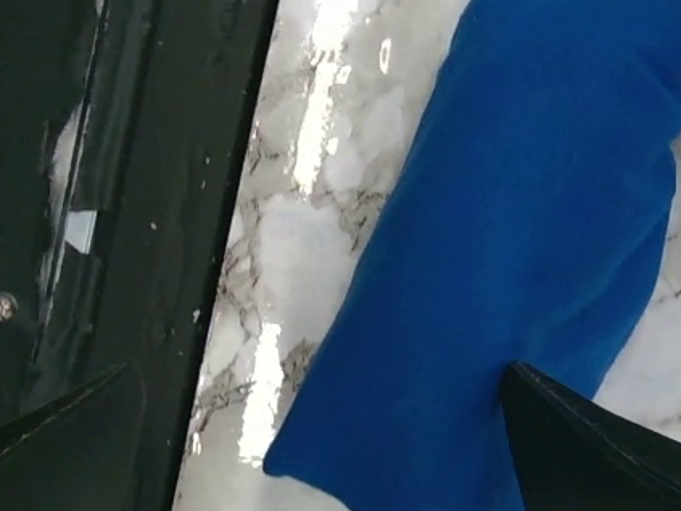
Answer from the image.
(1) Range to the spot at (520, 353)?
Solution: 0.152 m
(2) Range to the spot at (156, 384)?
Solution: 0.234 m
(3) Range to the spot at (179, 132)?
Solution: 0.237 m
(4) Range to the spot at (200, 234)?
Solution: 0.235 m
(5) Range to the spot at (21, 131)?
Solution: 0.242 m
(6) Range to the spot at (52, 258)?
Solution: 0.239 m
